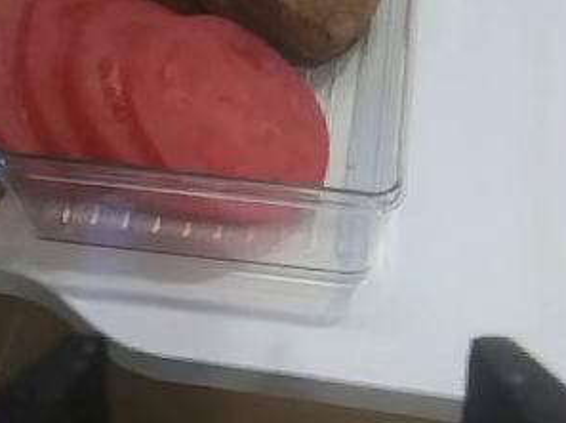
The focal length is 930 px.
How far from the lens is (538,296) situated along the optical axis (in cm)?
31.4

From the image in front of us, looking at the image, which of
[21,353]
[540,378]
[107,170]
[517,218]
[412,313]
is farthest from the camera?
[21,353]

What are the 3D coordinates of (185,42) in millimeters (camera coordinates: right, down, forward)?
(-34, -59, 325)

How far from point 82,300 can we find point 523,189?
0.534 feet

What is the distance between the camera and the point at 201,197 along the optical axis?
0.960 ft

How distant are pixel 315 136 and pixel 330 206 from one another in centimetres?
6.6

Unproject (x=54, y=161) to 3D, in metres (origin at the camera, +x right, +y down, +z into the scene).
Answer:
(-0.070, -0.015, 0.284)

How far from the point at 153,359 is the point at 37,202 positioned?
0.06 metres

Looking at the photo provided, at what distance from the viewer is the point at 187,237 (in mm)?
313

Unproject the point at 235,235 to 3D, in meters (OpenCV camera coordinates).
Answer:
(-0.016, 0.008, 0.313)

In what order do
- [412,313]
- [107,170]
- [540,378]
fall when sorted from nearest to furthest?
[540,378]
[107,170]
[412,313]

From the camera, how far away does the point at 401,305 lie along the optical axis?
1.024 ft

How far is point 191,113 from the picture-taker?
0.31m

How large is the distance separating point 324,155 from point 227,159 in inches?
1.78

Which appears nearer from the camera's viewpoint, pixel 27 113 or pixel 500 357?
pixel 500 357

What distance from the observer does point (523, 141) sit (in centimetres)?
35.6

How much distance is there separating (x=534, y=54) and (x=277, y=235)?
0.14 m

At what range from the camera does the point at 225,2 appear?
1.129ft

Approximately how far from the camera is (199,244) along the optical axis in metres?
0.32

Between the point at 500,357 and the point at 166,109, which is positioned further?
the point at 166,109

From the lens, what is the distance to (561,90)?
1.223 feet

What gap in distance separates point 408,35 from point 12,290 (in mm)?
173

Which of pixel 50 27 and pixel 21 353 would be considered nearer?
pixel 50 27
